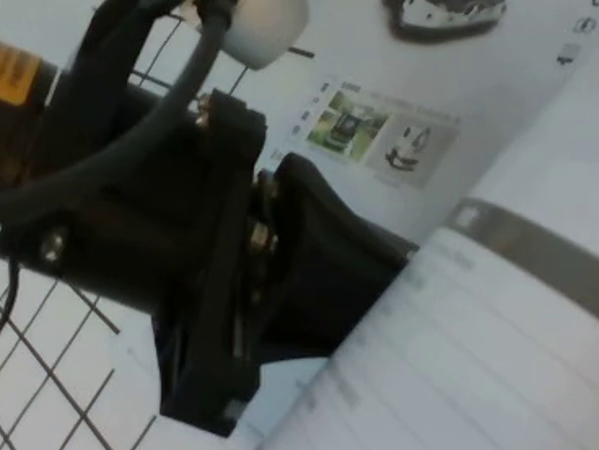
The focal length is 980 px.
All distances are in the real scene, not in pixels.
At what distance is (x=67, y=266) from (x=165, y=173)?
0.122ft

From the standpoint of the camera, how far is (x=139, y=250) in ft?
0.878

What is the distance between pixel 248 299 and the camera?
280 mm

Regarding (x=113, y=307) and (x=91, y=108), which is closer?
(x=91, y=108)

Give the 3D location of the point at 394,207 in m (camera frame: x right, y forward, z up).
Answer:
(0.034, 0.353, 0.006)

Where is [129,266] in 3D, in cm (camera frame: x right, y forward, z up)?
(-4.7, 26.9, -1.1)

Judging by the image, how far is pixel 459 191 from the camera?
33.9 cm

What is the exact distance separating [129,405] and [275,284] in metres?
0.189

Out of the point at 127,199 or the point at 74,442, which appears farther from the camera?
the point at 74,442

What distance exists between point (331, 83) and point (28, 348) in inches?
8.87

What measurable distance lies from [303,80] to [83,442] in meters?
0.202

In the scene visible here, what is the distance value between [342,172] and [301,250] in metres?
0.115

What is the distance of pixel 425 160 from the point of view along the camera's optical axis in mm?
356

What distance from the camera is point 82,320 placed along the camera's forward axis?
51.0 cm

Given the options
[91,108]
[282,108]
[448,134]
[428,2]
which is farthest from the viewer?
[282,108]

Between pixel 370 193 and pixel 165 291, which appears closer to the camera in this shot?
pixel 165 291

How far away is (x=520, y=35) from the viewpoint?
35.9 centimetres

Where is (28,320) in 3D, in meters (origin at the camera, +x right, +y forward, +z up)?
(-0.153, 0.548, -0.054)

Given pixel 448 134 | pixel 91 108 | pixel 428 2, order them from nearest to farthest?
pixel 91 108 < pixel 448 134 < pixel 428 2

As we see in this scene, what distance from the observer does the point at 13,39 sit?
2.611 ft

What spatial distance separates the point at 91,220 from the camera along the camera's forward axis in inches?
10.37

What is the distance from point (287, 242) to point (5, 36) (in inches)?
23.73

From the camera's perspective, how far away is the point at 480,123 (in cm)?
34.9
